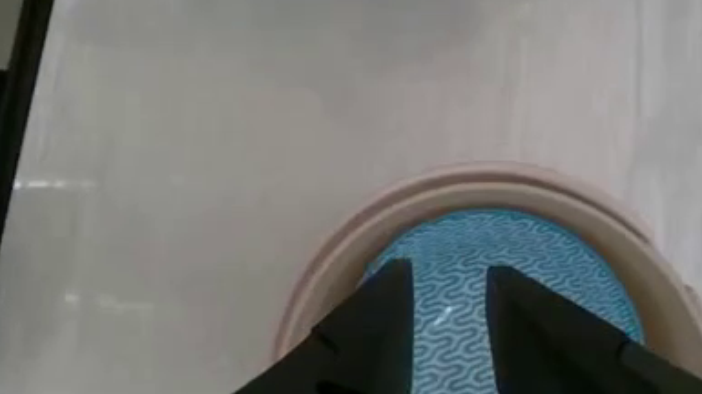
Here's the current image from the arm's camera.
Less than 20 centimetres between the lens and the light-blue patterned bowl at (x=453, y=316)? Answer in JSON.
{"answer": false}
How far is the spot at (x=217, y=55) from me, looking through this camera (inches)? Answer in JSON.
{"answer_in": 15.4}
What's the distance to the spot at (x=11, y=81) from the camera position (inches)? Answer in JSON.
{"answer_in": 15.5}
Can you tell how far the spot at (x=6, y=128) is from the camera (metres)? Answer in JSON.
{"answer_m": 0.391}
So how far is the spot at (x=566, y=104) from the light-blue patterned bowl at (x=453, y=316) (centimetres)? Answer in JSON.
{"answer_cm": 17.6}
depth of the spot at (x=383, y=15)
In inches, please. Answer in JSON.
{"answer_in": 14.9}
